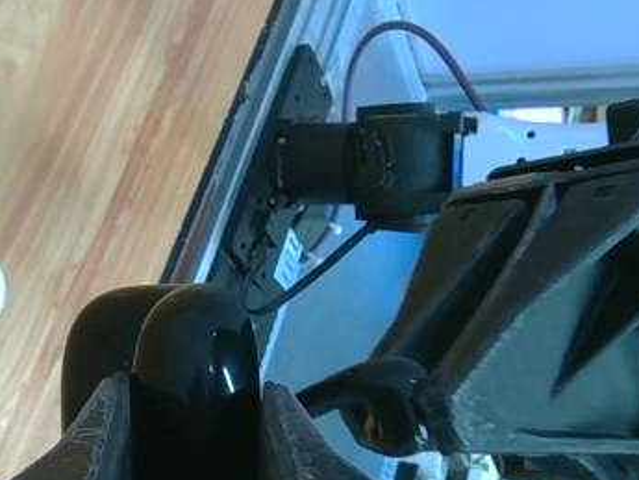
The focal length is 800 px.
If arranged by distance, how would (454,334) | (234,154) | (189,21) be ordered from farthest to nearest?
(234,154) > (189,21) > (454,334)

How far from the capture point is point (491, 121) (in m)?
0.55

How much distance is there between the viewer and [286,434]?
11.2 cm

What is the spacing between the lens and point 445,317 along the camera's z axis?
0.564 ft

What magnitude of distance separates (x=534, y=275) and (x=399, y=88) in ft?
2.45

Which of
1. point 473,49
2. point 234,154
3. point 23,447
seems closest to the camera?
point 23,447

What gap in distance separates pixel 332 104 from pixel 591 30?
0.31m

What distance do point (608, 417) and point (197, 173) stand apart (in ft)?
1.29

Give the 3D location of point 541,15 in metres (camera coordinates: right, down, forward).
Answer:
(0.221, -0.226, 0.871)

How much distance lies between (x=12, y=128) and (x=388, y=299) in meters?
0.58

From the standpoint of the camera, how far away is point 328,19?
71.7cm

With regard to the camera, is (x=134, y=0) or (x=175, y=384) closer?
(x=175, y=384)

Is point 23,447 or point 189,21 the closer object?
point 23,447

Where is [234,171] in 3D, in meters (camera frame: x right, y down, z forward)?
(-0.063, -0.049, 0.576)

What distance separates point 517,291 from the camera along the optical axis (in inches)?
6.53

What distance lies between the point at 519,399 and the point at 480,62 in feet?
2.71

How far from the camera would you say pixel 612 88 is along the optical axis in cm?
91.3

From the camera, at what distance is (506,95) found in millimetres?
949

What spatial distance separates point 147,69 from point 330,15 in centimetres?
27.9

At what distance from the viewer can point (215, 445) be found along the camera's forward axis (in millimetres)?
132

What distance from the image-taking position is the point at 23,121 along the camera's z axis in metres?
0.39

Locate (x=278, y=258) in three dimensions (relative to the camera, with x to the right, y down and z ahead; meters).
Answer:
(-0.034, 0.015, 0.639)
